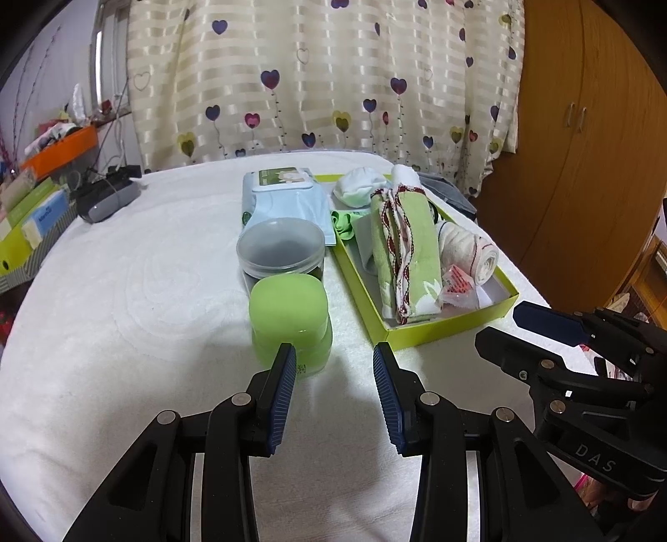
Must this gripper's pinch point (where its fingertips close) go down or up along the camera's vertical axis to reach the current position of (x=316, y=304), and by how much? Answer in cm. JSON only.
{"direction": "up", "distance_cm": 2.2}

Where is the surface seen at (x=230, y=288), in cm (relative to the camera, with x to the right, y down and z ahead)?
(-9.9, 0.5, 23.4)

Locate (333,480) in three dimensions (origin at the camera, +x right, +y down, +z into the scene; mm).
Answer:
(0, 120, 123)

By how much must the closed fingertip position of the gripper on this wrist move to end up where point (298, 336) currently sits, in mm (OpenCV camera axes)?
(-19, -6, 7)

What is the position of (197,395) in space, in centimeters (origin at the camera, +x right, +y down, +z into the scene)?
(-9.9, 8.1, 15.6)

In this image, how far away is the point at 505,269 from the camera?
0.916 feet

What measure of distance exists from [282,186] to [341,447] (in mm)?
232

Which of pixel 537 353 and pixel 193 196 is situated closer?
pixel 537 353

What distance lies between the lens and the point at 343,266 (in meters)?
0.24

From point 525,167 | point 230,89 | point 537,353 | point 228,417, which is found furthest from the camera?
point 525,167

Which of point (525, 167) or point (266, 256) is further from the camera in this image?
point (525, 167)

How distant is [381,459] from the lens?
134 mm

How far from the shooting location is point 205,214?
0.33 metres

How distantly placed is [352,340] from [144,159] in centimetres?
68.1

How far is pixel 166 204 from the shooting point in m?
0.36

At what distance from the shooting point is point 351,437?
0.14 meters

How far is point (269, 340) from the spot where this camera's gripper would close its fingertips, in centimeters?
3.6

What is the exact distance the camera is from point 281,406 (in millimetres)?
83

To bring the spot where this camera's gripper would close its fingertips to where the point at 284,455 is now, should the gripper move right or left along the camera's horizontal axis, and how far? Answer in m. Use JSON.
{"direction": "left", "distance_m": 0.030}

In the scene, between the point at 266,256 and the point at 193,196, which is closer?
the point at 266,256

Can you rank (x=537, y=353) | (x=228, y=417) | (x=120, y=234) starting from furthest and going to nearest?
(x=120, y=234) → (x=537, y=353) → (x=228, y=417)

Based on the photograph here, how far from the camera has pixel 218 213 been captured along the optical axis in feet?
1.09

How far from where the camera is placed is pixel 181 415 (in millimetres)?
142

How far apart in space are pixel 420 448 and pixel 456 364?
0.14 metres

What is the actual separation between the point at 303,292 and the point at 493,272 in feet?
0.66

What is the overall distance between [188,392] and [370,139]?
83.5cm

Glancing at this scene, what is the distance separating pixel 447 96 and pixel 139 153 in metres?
1.00
